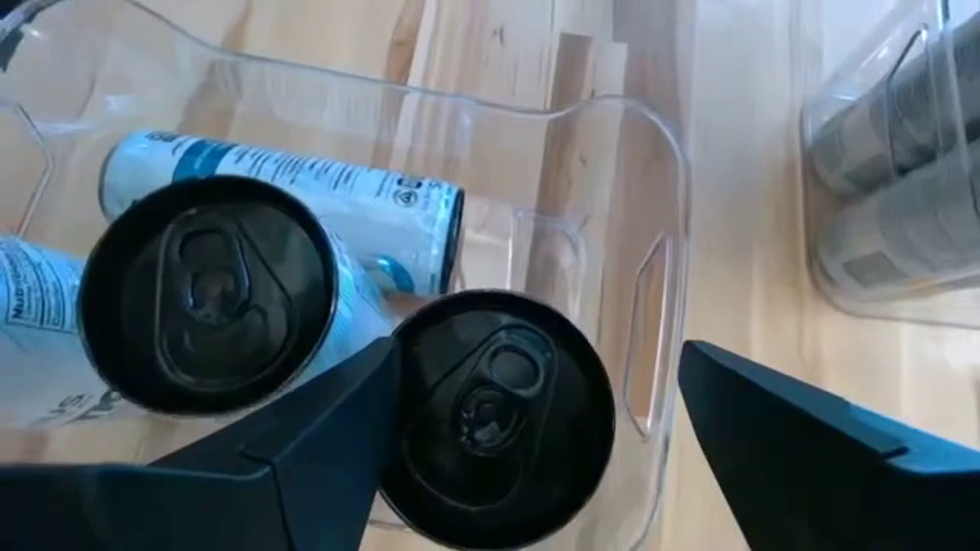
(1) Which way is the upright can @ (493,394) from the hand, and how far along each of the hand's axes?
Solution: left 12 mm, then down 6 mm, then back 4 mm
